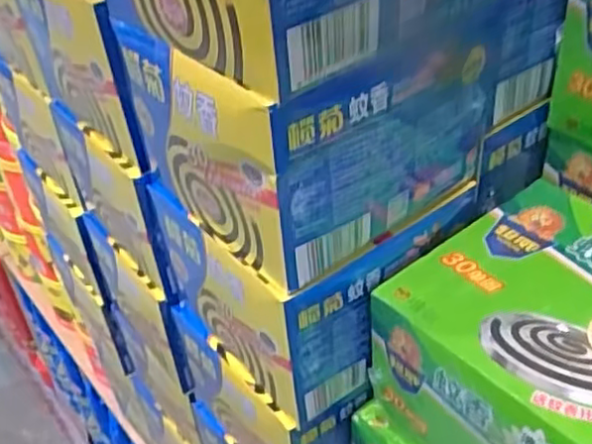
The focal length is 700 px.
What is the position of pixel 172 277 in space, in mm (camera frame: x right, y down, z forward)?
(-84, 38, 472)

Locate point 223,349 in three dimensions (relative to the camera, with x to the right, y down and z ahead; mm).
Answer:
(-47, 83, 451)

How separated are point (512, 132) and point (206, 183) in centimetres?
17.7

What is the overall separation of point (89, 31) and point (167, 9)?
10.2 centimetres

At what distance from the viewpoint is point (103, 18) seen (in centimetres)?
37.3

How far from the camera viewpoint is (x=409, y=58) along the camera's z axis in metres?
0.302

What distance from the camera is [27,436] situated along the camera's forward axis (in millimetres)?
1757

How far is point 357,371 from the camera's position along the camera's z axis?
1.313 ft

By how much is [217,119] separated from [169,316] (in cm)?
22.2

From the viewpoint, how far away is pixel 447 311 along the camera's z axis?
1.118 feet

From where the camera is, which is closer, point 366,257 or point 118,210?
point 366,257

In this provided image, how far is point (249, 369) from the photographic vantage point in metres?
0.417

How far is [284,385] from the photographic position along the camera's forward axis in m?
0.381

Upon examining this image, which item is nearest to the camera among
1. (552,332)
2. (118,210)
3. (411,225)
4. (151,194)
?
(552,332)

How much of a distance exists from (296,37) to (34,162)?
44.5 centimetres

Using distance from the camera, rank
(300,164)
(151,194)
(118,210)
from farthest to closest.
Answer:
1. (118,210)
2. (151,194)
3. (300,164)

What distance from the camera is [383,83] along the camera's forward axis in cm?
30.0

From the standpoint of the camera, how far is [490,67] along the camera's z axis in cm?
35.6

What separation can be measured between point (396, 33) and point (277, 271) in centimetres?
11.9

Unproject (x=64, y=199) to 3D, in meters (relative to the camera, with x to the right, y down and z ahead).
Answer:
(-0.198, -0.019, 0.596)

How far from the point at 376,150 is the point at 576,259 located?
5.07 inches

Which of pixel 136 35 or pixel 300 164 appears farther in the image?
pixel 136 35

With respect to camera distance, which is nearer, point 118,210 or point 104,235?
point 118,210
